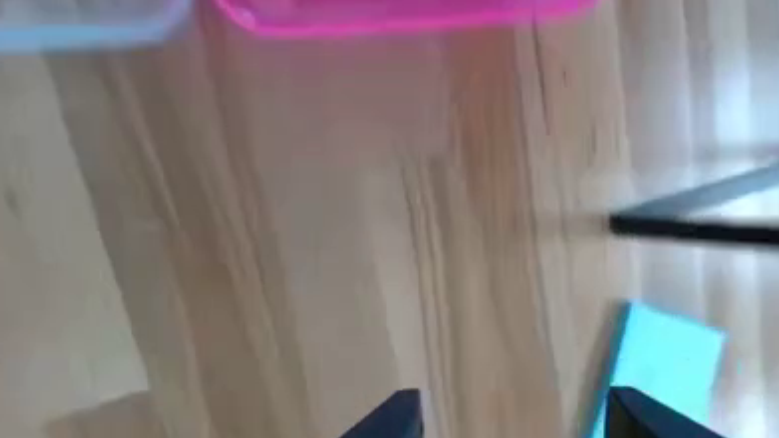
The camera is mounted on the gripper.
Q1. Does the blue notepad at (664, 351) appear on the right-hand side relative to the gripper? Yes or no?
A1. yes

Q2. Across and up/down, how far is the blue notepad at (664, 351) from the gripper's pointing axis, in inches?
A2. 3.7 inches right and 3.4 inches down

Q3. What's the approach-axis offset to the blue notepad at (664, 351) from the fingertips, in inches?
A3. 8.4 inches

